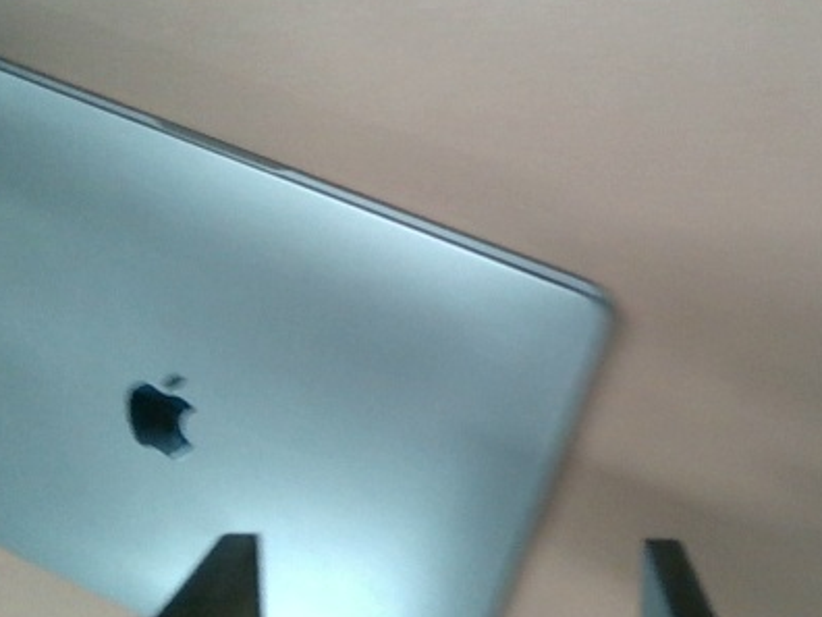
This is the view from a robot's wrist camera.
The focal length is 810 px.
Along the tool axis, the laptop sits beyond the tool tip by 15 cm.
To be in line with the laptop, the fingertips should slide 10 cm left.
